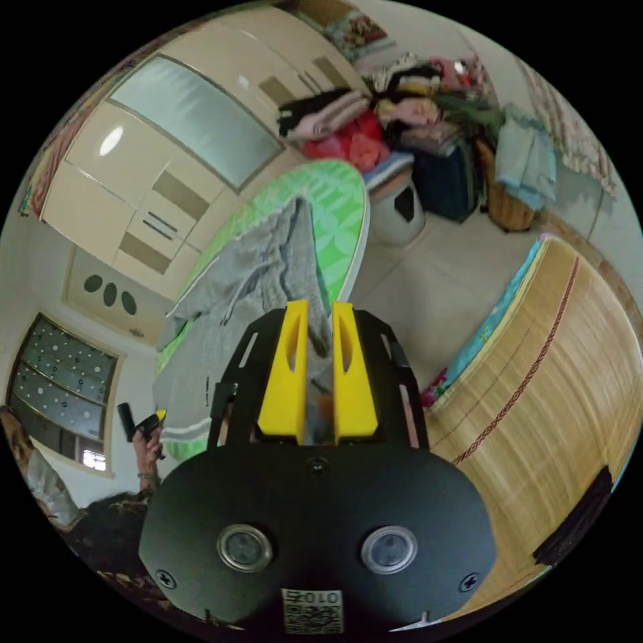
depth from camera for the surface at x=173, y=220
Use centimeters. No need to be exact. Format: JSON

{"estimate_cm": 110}

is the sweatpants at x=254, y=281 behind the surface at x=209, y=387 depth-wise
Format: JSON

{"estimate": true}

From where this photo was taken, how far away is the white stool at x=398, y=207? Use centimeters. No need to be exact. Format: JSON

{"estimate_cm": 119}

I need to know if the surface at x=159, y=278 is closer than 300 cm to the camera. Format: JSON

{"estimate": true}

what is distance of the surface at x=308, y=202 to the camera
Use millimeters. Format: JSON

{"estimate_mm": 370}

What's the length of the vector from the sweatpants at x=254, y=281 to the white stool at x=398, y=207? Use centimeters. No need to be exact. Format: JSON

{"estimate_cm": 138}

